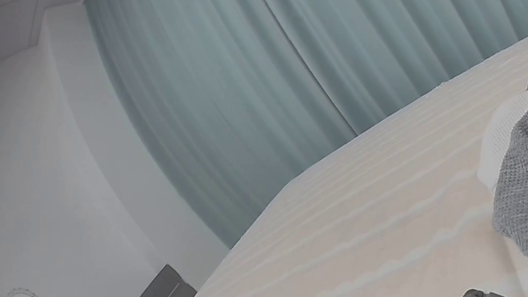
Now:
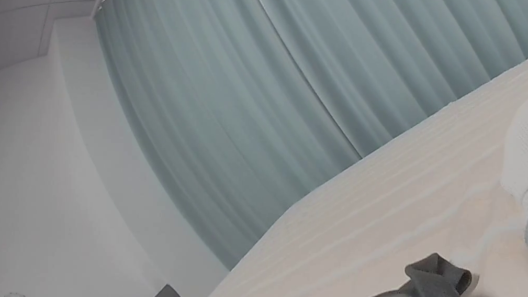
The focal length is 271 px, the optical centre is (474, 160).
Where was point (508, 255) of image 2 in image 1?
[479, 235]
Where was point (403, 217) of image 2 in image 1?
[396, 199]
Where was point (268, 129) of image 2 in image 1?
[263, 108]
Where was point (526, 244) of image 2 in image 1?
[492, 226]
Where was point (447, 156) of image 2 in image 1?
[436, 142]
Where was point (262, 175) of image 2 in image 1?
[258, 153]
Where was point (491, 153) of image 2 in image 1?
[475, 143]
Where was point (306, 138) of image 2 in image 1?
[301, 116]
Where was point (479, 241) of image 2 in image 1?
[458, 223]
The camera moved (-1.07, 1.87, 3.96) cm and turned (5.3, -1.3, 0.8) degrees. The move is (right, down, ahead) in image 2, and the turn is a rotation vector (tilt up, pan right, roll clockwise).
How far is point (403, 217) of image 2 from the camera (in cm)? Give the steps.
In image 1: (396, 199)
Lens distortion: small
Without the rotation = (396, 199) rotated by (-5.3, 1.3, -0.8) degrees = (402, 226)
Disparity in y = 226 - 217 = 9 px, too small to triangulate
Depth: about 28.5 cm
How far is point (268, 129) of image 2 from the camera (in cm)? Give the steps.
In image 1: (263, 108)
Lens distortion: too large to triangulate
Depth: about 129.6 cm
